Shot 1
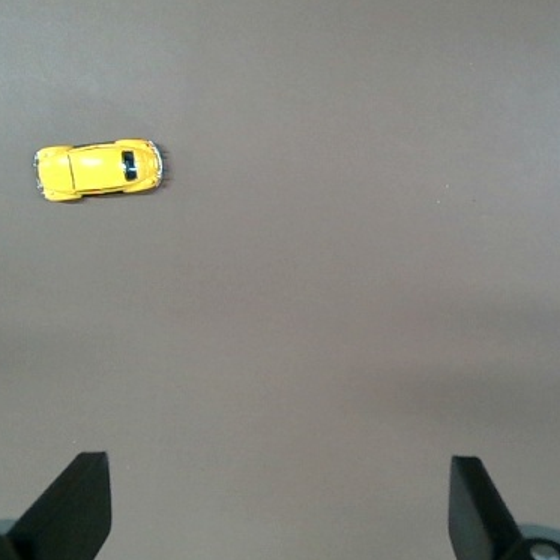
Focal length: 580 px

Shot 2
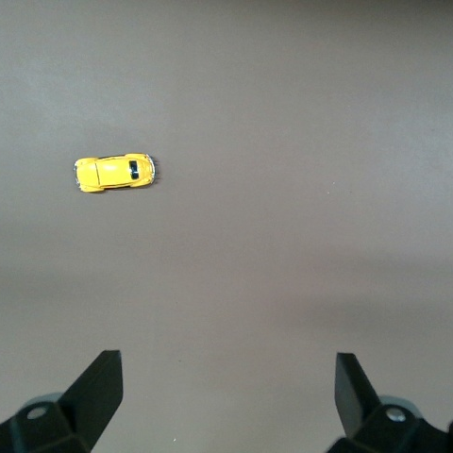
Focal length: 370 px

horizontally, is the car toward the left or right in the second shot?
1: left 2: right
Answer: 1
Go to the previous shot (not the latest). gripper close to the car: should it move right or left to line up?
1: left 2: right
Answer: 1
